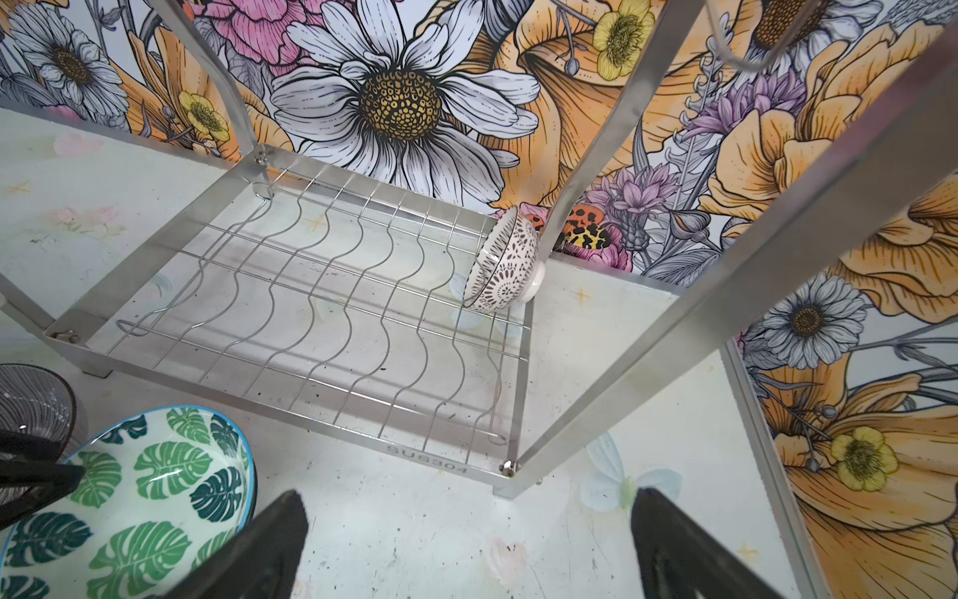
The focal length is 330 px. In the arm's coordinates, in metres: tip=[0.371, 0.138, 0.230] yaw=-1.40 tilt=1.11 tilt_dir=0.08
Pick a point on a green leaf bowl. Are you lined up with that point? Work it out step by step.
Green leaf bowl: pixel (161, 502)
Spot straight below the gripper: (416, 557)
Error right in the image ≈ -0.187 m
Error up in the image ≈ 0.029 m
Image right, in the arm's axes = (cos(yaw), sin(yaw)) = (cos(-1.40), sin(-1.40)) = (0.170, -0.985)
Image up, in the arm's axes = (-sin(yaw), cos(yaw)) = (0.985, 0.170)
Move = error right × image right + error up × image up = -0.187 × (0.170, -0.985) + 0.029 × (0.985, 0.170) = (-0.003, 0.189) m
Target = tip + move = (0.371, 0.138) + (-0.003, 0.189) = (0.368, 0.327) m
Distance to move = √((-0.003)² + 0.189²) = 0.189 m
Lined up (within 0.02 m)? 0.189 ≥ 0.02, so no
